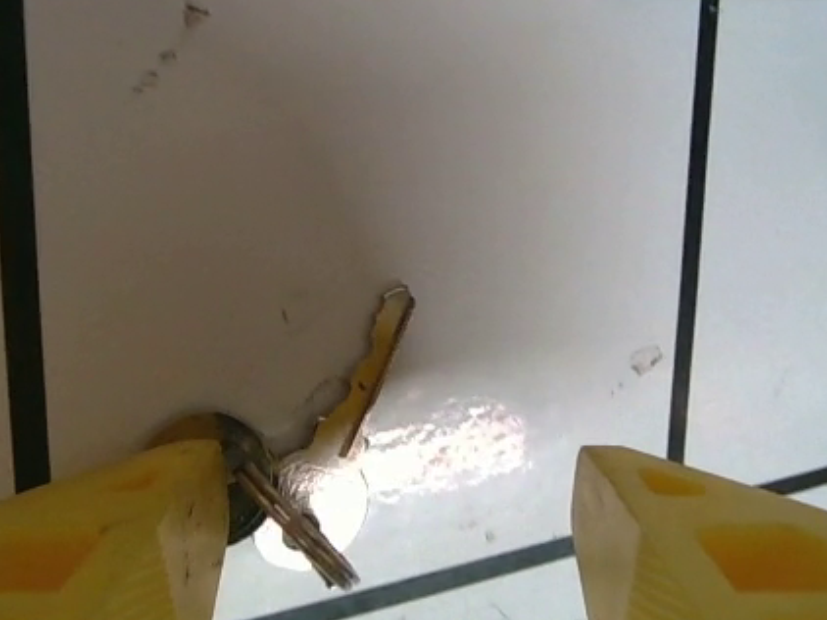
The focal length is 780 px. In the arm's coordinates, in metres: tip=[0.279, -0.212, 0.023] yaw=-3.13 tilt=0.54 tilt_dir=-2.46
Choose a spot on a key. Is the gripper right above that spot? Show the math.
Key: pixel (369, 371)
Going straight down, the gripper lands at: (354, 434)
Gap right in the picture ≈ 0.002 m
Gap up in the picture ≈ 0.009 m
Picture right, in the arm's axes = (cos(yaw), sin(yaw)) = (cos(-3.13), sin(-3.13)) = (-1.000, -0.012)
Picture up, in the arm's axes = (-sin(yaw), cos(yaw)) = (0.012, -1.000)
Move = gap right × picture right + gap up × picture up = 0.002 × (-1.000, -0.012) + 0.009 × (0.012, -1.000) = (-0.002, -0.009) m
Target = tip + move = (0.279, -0.212) + (-0.002, -0.009) = (0.277, -0.221) m
Distance to move = √((-0.002)² + (-0.009)²) = 0.009 m
Lined up (within 0.02 m)? 0.009 < 0.02, so yes
